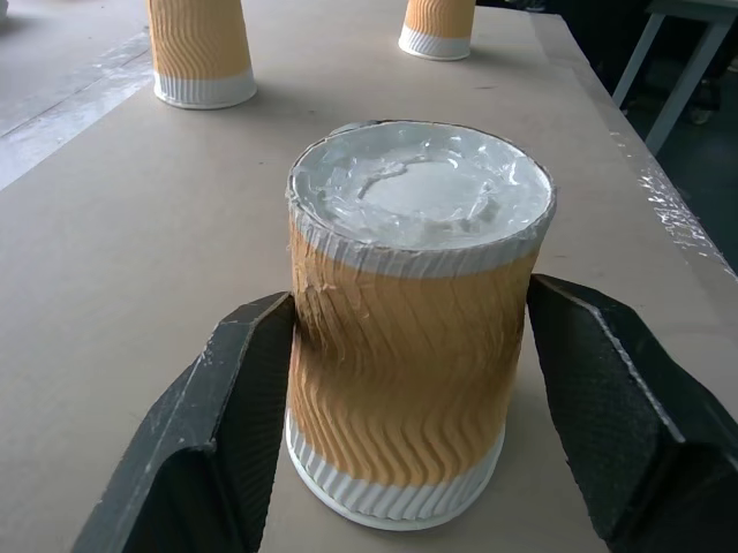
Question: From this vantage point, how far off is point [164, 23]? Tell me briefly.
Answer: Point [164, 23] sits 267 mm from the camera.

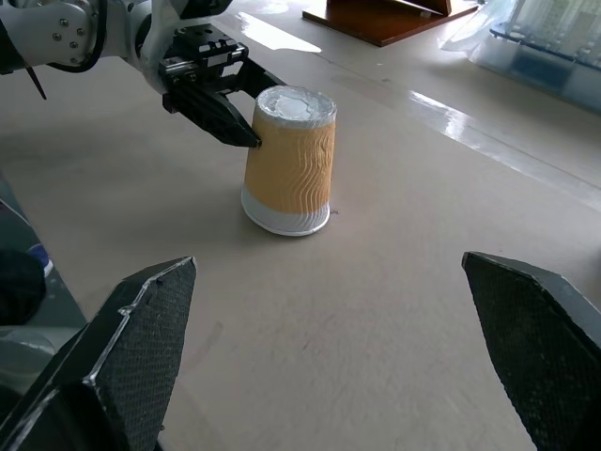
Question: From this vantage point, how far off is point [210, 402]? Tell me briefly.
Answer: Point [210, 402] sits 197 mm from the camera.

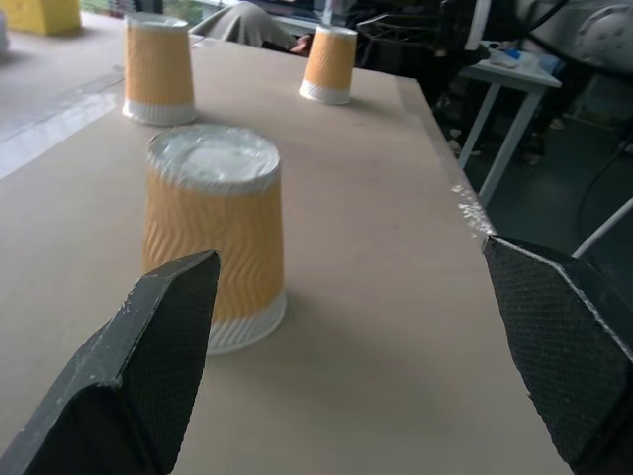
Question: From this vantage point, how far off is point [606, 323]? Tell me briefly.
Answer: Point [606, 323] sits 61 mm from the camera.

